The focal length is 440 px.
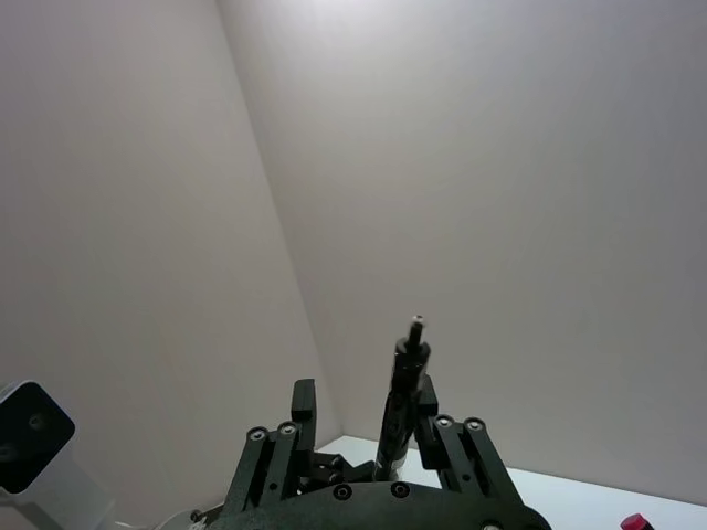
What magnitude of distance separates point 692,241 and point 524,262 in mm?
171

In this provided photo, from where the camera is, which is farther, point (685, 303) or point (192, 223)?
point (192, 223)

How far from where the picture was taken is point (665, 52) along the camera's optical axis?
0.378 metres

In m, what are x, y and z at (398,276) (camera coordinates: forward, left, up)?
(0.705, -0.077, -0.018)

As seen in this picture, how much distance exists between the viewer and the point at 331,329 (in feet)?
2.955

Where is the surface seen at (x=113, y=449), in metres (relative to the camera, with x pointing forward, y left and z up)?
(0.659, 0.363, -0.283)

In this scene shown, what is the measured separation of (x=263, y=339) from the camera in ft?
2.819

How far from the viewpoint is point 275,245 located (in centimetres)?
90.7

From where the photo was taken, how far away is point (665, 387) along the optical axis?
443 millimetres

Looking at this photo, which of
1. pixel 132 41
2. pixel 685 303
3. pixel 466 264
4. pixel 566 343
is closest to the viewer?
pixel 685 303

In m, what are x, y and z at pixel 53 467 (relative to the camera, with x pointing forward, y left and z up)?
(0.229, 0.157, -0.107)

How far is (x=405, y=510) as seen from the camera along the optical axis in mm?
89

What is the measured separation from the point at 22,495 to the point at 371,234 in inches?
22.72

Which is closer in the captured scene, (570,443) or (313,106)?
(570,443)

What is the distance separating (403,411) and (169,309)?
686mm

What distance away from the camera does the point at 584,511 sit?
1.603 feet

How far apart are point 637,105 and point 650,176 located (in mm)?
67

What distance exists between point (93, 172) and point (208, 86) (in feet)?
0.955

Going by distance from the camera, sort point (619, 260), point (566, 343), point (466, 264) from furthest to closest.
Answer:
point (466, 264) > point (566, 343) > point (619, 260)

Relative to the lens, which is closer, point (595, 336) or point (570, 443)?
point (595, 336)

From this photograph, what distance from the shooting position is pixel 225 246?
2.733 ft

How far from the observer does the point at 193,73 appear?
0.833 metres

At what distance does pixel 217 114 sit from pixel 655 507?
0.903 meters
